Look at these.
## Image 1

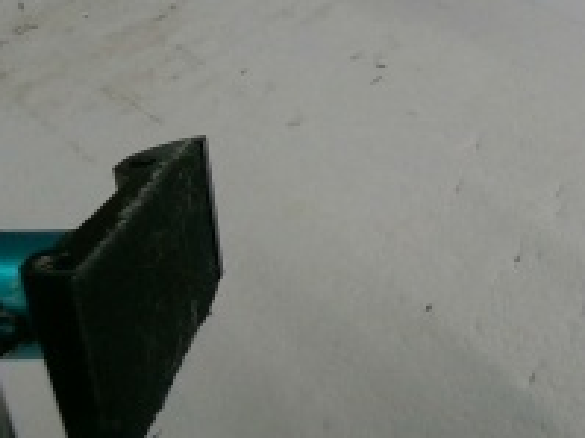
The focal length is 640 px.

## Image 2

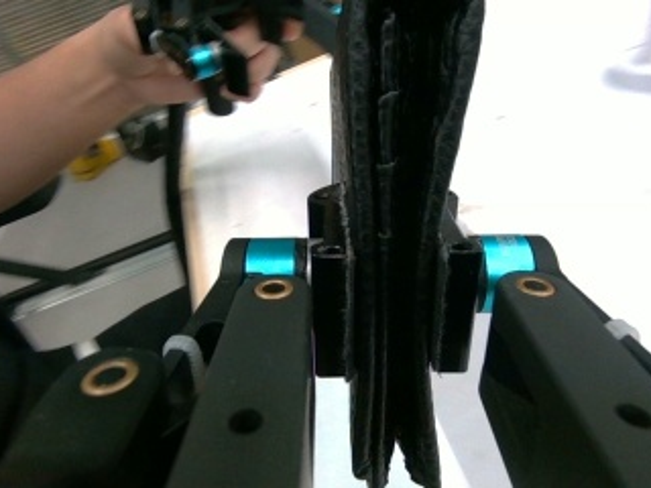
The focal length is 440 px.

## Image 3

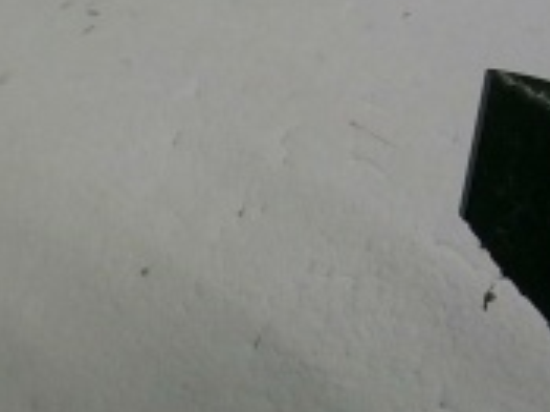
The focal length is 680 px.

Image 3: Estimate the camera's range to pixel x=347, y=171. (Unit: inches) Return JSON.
{"value_in": 7}

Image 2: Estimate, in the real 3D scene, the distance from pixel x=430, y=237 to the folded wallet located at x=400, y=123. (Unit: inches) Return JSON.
{"value_in": 1}

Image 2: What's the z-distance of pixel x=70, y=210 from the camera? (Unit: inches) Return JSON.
{"value_in": 85}

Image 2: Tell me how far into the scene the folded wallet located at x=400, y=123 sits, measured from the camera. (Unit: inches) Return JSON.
{"value_in": 3}

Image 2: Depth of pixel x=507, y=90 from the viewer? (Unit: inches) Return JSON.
{"value_in": 15}

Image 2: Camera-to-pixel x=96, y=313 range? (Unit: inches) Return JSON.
{"value_in": 60}

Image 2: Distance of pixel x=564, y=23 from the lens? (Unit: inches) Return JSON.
{"value_in": 18}

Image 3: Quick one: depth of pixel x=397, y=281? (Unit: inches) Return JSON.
{"value_in": 6}

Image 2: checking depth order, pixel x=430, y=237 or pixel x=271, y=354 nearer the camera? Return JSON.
{"value": "pixel x=271, y=354"}

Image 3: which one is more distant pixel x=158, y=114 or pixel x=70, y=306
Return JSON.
{"value": "pixel x=158, y=114"}

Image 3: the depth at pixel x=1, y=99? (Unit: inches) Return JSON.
{"value_in": 7}

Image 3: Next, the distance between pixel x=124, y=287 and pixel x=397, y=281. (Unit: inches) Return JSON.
{"value_in": 2}

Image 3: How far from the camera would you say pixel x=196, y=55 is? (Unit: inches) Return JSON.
{"value_in": 8}

